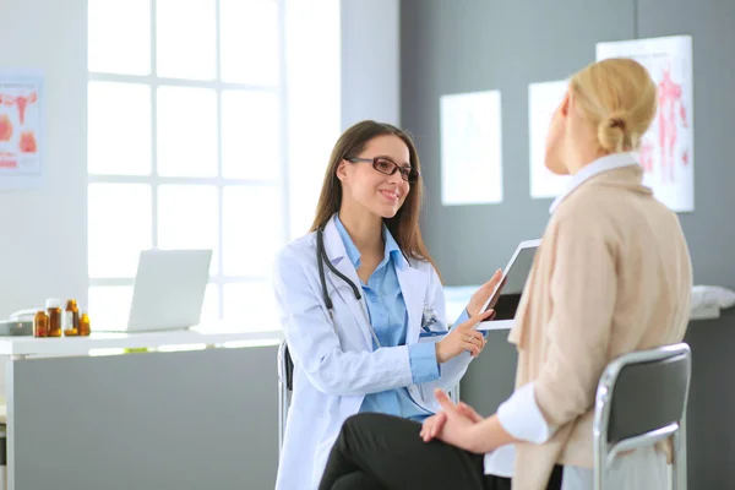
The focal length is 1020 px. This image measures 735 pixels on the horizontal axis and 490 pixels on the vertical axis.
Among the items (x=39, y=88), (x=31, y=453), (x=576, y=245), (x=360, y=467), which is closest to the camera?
(x=576, y=245)

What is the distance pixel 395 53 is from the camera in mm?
5648

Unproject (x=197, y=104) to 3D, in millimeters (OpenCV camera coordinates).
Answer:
(-896, -741, 5406)

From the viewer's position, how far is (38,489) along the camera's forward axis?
3.22 metres

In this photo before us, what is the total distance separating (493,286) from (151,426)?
1.62 m

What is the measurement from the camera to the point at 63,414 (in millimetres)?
3287

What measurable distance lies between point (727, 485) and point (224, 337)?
2308 millimetres

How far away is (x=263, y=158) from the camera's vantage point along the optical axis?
5.58 metres

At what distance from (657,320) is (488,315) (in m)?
0.52

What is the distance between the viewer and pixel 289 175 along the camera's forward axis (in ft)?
18.4

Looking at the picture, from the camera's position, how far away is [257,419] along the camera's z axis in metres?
3.68

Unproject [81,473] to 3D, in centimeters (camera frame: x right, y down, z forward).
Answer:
(-93, 74, 331)

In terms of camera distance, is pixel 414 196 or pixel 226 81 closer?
pixel 414 196

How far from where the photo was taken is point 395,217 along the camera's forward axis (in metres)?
2.61

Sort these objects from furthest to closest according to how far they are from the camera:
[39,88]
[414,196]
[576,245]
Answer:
1. [39,88]
2. [414,196]
3. [576,245]

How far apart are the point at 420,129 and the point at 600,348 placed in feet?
13.4

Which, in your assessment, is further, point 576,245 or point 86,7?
point 86,7

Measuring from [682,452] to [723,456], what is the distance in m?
2.69

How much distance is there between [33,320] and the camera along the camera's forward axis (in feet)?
11.4

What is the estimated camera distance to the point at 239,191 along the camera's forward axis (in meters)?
5.53

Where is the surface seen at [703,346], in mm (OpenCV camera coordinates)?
(1441, 433, 4387)

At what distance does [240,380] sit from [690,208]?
214 cm

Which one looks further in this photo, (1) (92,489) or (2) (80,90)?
(2) (80,90)
